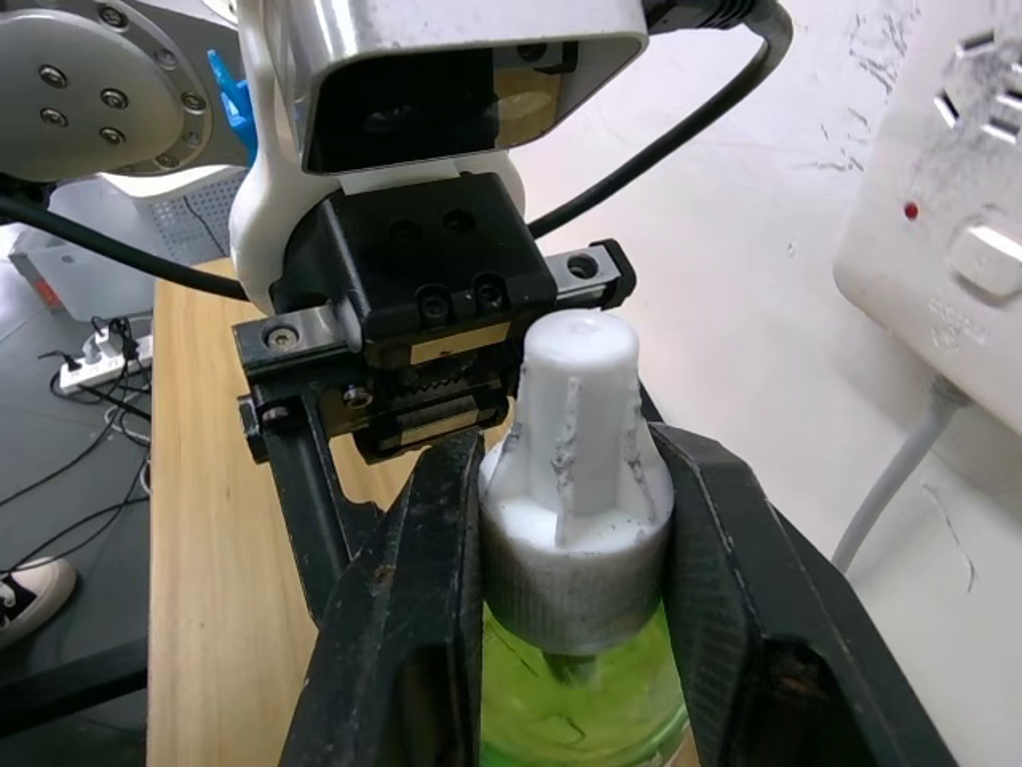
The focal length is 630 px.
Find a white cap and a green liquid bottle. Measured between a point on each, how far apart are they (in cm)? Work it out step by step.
White cap: pixel (577, 486), depth: about 7.4 cm
Green liquid bottle: pixel (609, 710), depth: about 8.9 cm
Difference in the image plane: about 3.5 cm
Depth difference = 8.9 - 7.4 = 1.5 cm
Total distance = sqrt(difference in the image plane^2 + depth difference^2) = sqrt(3.5^2 + 1.5^2) = 3.8 cm
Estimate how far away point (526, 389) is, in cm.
7.6
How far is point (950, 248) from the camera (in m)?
0.18
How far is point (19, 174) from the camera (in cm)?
17.6
